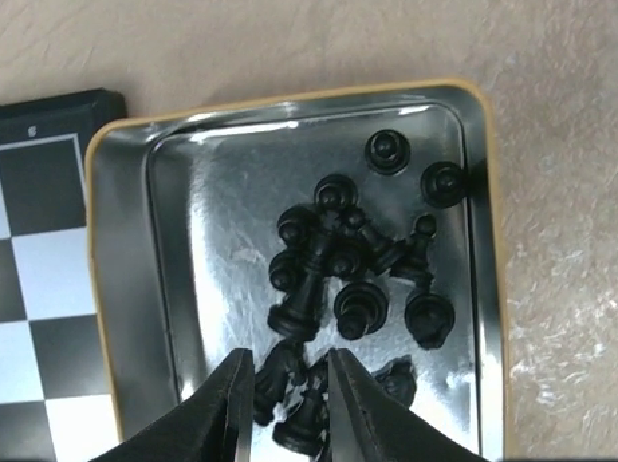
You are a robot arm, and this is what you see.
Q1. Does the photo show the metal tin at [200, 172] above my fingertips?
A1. Yes.

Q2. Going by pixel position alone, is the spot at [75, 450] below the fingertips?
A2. Yes.

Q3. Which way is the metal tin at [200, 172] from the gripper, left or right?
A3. Left.

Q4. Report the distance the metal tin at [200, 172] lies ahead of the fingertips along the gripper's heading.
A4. Approximately 0.087 metres.

